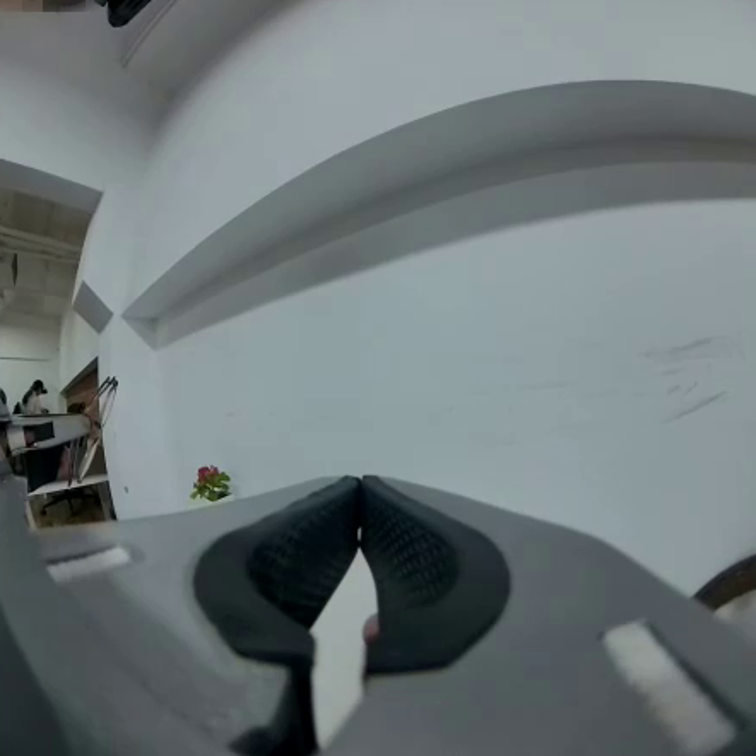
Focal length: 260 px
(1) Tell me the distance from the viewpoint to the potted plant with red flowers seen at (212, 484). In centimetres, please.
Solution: 60.2
